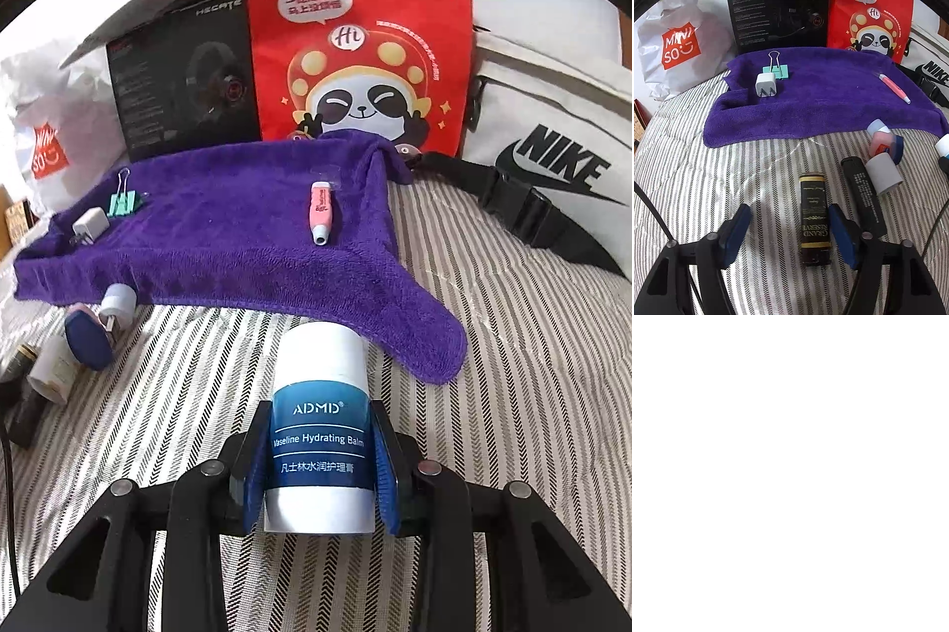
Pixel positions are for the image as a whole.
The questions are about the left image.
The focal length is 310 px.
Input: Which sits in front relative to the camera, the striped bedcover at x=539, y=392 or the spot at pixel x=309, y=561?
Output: The spot at pixel x=309, y=561.
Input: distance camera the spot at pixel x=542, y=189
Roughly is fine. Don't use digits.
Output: Twenty-two centimetres.
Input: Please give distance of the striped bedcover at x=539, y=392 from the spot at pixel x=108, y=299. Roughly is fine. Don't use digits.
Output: Twenty-four centimetres.
